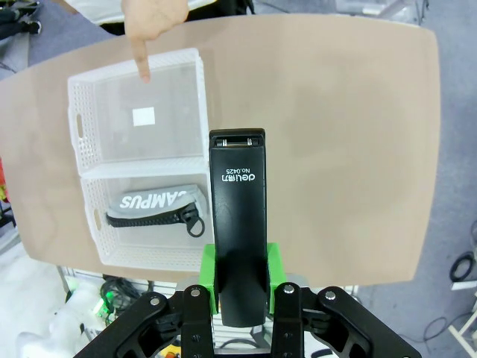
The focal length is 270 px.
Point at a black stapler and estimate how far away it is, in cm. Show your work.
Location: (238, 232)
Opposite edges: (213, 229), (266, 227)
Size in the image = √((266 − 213)² + (229 − 227)²) = 53 px
True size ≈ 2.4 cm
Distance from the camera = focal length × true size / size in the image = 270 × 2.4 / 53 = 12.2 cm
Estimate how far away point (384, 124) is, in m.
0.479
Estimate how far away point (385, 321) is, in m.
1.650
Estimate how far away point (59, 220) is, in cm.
63.8
